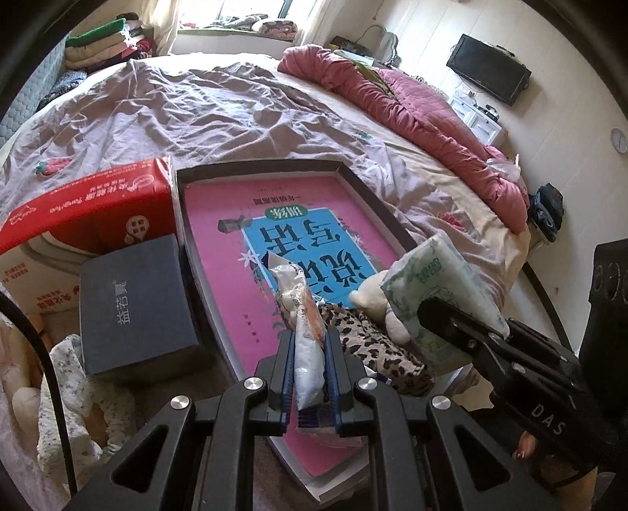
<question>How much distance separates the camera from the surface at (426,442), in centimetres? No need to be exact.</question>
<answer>6 centimetres</answer>
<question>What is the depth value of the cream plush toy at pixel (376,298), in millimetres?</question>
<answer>193 millimetres</answer>
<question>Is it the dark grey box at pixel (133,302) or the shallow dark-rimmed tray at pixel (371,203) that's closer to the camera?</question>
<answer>the dark grey box</answer>
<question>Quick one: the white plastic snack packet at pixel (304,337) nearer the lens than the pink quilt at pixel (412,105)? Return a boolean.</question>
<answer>true</answer>
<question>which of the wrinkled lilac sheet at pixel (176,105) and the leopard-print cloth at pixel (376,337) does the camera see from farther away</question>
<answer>the wrinkled lilac sheet</answer>
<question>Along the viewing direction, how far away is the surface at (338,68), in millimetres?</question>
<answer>726 millimetres</answer>
